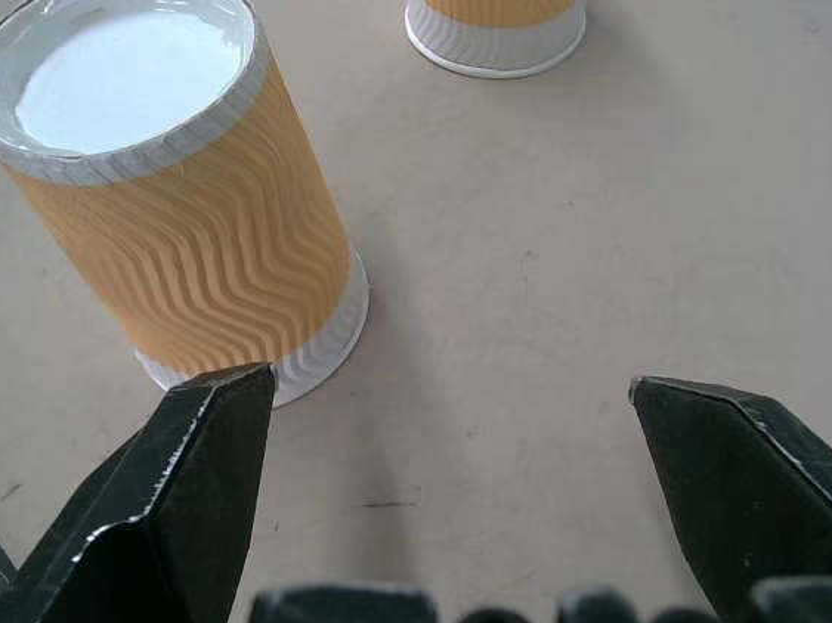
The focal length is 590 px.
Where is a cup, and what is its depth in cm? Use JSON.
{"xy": [141, 118], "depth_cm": 10.3}
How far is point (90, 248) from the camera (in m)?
0.12
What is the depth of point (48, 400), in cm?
16.5
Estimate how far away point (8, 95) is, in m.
0.11
